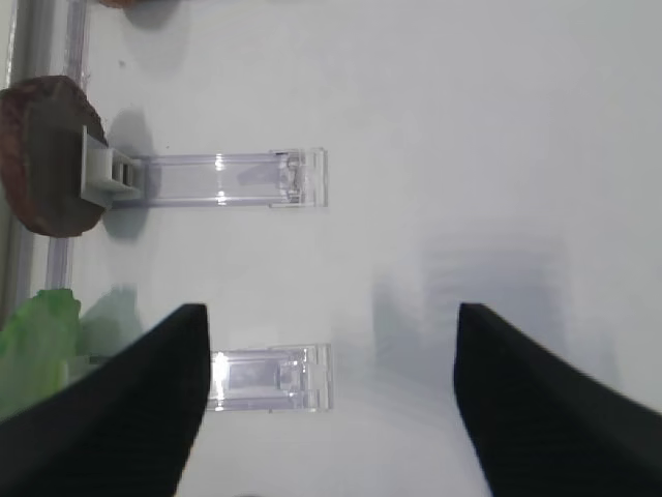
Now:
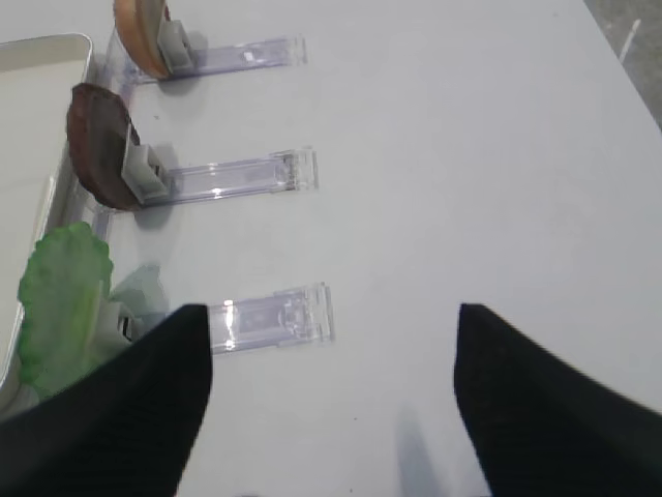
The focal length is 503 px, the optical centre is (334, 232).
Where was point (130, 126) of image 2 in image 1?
[87, 112]
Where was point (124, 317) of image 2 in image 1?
hidden
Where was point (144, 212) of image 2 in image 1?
[113, 215]
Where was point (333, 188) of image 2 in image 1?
[346, 211]
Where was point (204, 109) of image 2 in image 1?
[184, 57]
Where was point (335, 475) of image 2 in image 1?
out of view
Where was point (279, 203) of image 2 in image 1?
[279, 223]
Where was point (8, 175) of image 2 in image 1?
out of view
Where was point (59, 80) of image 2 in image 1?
out of view
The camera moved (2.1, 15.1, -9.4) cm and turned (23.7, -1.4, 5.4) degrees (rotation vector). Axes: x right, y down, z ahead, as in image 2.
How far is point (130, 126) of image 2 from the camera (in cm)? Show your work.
Match in image 1: (87, 112)
Lens distortion: small
Corrected for the turn = (87, 112) rotated by (-23.7, 1.4, -5.4) degrees = (103, 346)
Parallax in y = 346 − 126 = 220 px
Pixels from centre = 346 − 232 = 114 px
Depth = (focal length × move down − pixels from centre × move ahead) / parallax = (503 × 15.1 − 114 × (-9.4)) / 220 = (7595.3 − (-1071.6)) / 220 = 8666.9 / 220 = 39.4 cm
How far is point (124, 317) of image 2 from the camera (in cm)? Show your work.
Match in image 1: hidden, so can't triangulate
Estimated depth ≈ 32.2 cm
